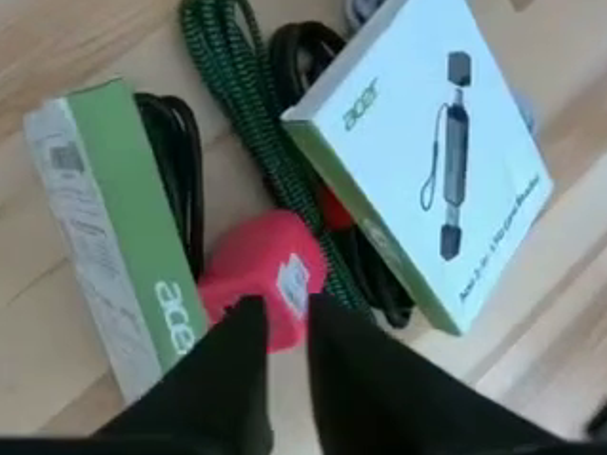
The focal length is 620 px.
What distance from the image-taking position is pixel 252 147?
233 mm

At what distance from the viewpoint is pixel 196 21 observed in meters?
0.213

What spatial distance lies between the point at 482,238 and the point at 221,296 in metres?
0.111

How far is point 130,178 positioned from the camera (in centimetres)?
13.5

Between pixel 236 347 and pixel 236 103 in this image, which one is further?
pixel 236 103

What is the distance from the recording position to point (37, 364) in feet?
0.702

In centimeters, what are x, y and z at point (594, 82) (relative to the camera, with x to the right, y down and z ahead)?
(14.5, -7.3, 32.5)

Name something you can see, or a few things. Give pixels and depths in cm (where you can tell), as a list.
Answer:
- pale green flat box [115, 229]: 13.5 cm
- green braided cord [242, 105]

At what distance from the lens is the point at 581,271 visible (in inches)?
13.41

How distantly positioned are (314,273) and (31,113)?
0.365 feet

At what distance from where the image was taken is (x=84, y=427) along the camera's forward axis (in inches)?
8.91

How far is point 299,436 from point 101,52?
7.04 inches

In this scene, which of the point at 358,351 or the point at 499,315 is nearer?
the point at 358,351

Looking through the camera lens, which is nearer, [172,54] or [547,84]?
[172,54]

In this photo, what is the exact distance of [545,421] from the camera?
345 millimetres

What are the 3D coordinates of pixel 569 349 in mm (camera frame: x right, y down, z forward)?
(140, 65, 345)

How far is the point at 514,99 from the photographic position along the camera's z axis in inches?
11.13
